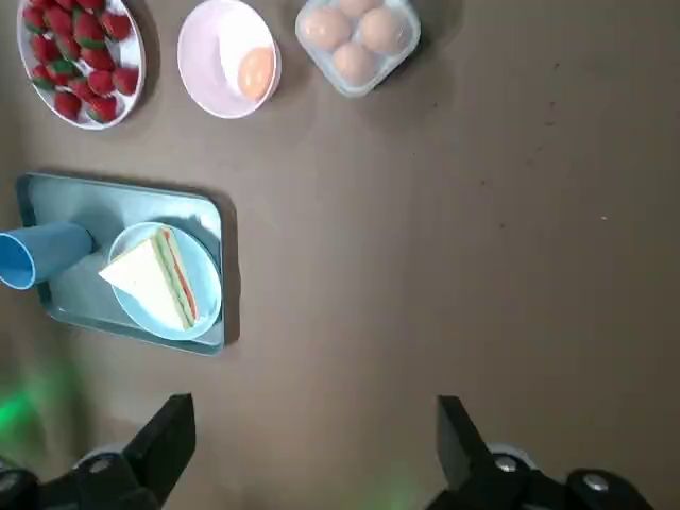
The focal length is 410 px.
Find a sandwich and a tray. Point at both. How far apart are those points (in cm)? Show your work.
Sandwich: pixel (150, 271), depth ≈ 54.0 cm
Tray: pixel (77, 298), depth ≈ 67.2 cm
Gap across the image ≈ 19.0 cm
Depth gap = 67.2 − 54.0 = 13.2 cm
Distance = √(gap across the image² + depth gap²) = √(19.0² + 13.2²) = 23.1 cm
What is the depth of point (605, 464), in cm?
54.2
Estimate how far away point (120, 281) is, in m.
0.553
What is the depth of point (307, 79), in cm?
47.2
